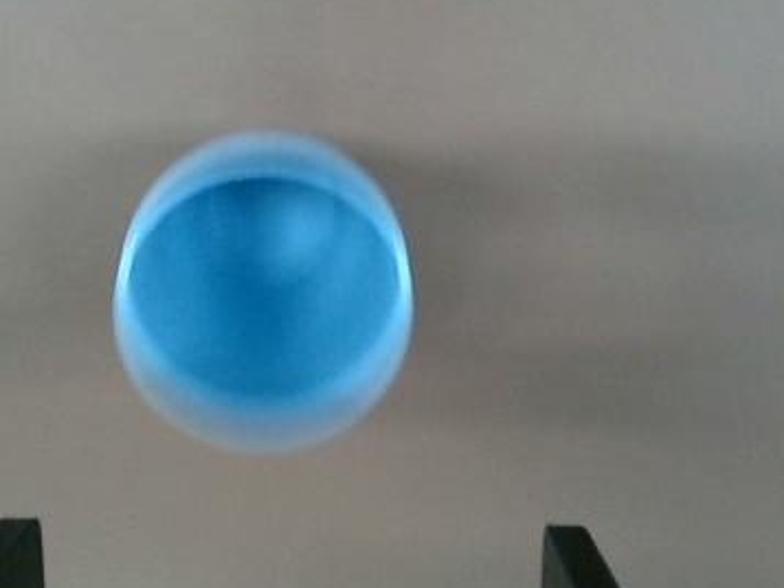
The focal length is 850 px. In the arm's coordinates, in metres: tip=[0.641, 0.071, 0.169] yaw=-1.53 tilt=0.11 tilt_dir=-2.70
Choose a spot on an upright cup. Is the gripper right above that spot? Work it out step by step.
Upright cup: pixel (266, 288)
Spot straight below the gripper: (305, 312)
Error right in the image ≈ -0.015 m
Error up in the image ≈ 0.007 m
Image right, in the arm's axes = (cos(yaw), sin(yaw)) = (cos(-1.53), sin(-1.53)) = (0.041, -0.999)
Image up, in the arm's axes = (-sin(yaw), cos(yaw)) = (0.999, 0.041)
Move = error right × image right + error up × image up = -0.015 × (0.041, -0.999) + 0.007 × (0.999, 0.041) = (0.006, 0.015) m
New position = tip + move = (0.641, 0.071) + (0.006, 0.015) = (0.647, 0.086) m
Distance to move = √(0.006² + 0.015²) = 0.016 m
Lined up (within 0.02 m)? 0.016 < 0.02, so yes
